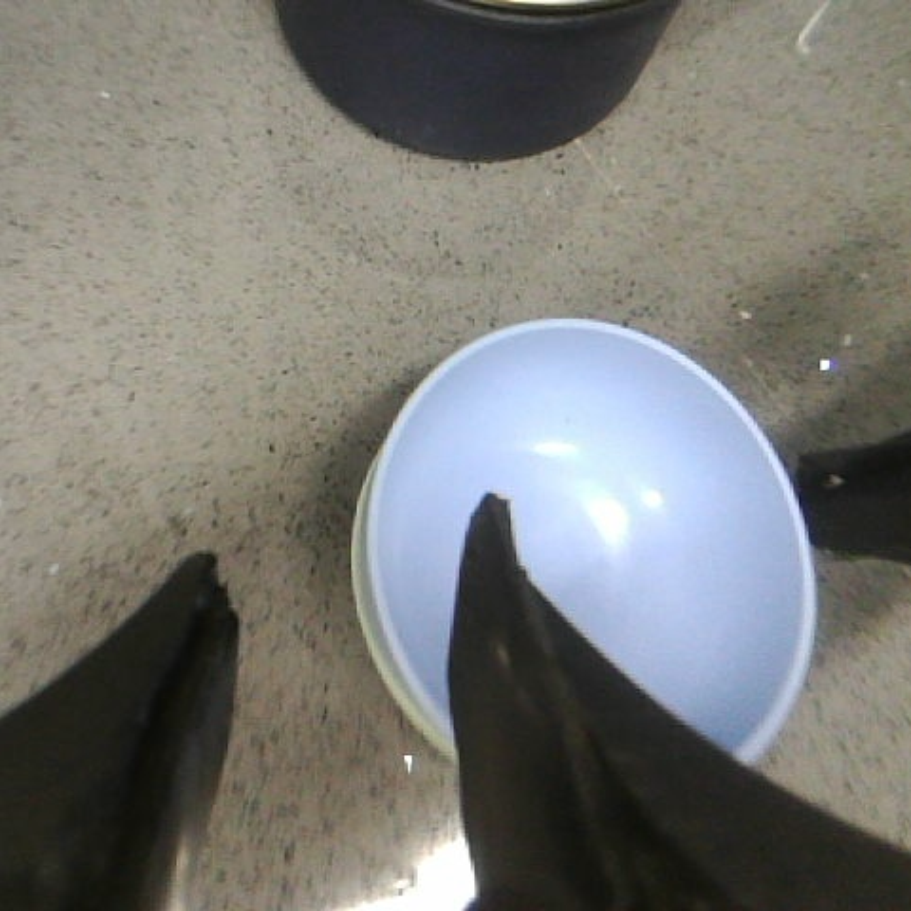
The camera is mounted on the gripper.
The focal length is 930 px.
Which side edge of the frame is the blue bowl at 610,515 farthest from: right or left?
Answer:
left
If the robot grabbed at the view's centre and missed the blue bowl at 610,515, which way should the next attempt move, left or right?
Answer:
right
